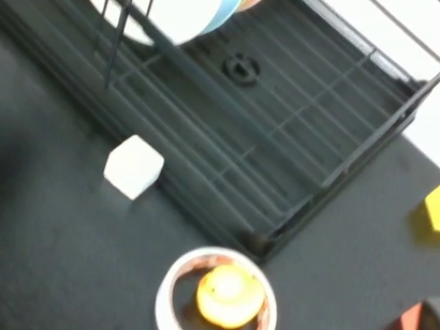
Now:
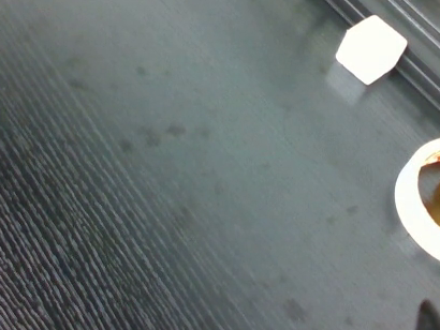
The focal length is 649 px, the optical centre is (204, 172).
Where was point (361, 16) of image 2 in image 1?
[126, 133]
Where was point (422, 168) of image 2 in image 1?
[178, 280]
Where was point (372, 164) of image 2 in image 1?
[137, 279]
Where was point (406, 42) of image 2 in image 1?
[163, 160]
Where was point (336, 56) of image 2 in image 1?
[104, 174]
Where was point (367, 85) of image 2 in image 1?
[132, 200]
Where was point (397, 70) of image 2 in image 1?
[160, 182]
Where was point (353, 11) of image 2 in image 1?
[120, 128]
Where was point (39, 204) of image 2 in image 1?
out of view
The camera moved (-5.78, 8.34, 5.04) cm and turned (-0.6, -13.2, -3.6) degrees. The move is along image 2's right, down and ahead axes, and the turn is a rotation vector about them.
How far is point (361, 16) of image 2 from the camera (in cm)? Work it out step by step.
Same point in image 1: (126, 133)
Lens distortion: small
With the camera's turn undone = (126, 133) rotated by (0.6, 13.2, 3.6) degrees = (279, 126)
Parallax in y = 126 - 16 = 110 px
Pixels from centre = 126 - 172 = -46 px
Depth = (focal length · move down - pixels from centre · move ahead) / parallax = (649 · 8.34 - (-46) · 5.04) / 110 = (5412.66 - (-231.84)) / 110 = 5644.5 / 110 = 51.3 cm
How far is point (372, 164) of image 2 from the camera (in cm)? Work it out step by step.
Same point in image 1: (137, 279)
Lens distortion: small
With the camera's turn undone = (137, 279) rotated by (0.6, 13.2, 3.6) degrees = (281, 272)
Parallax in y = 272 - 164 = 108 px
Pixels from centre = 272 - 172 = 100 px
Depth = (focal length · move down - pixels from centre · move ahead) / parallax = (649 · 8.34 - 100 · 5.04) / 108 = (5412.66 - 504) / 108 = 4908.66 / 108 = 45.5 cm
